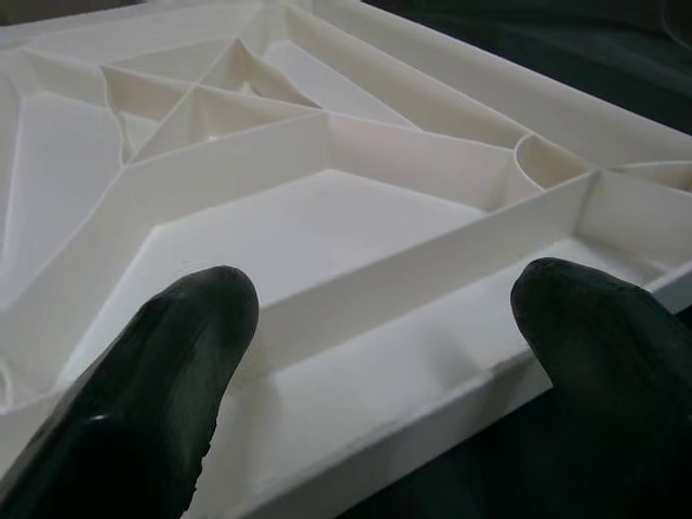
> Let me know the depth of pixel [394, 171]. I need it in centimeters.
About 21.0 cm.
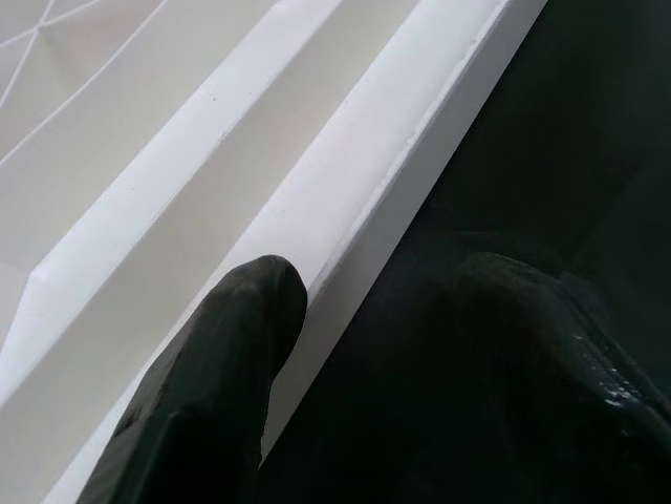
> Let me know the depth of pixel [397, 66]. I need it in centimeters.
About 14.1 cm.
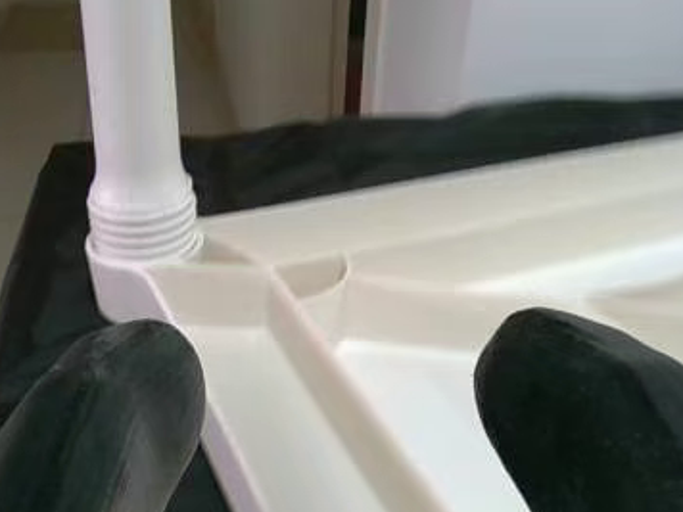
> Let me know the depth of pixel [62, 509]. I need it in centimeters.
About 6.0 cm.
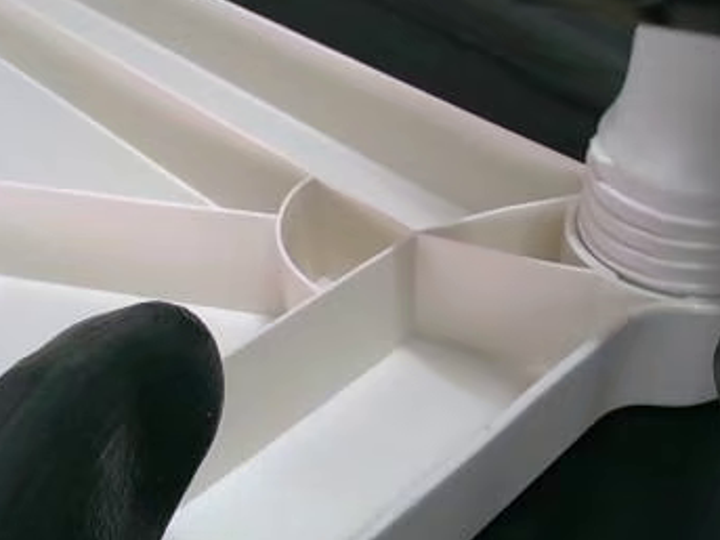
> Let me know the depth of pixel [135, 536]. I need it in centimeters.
About 7.8 cm.
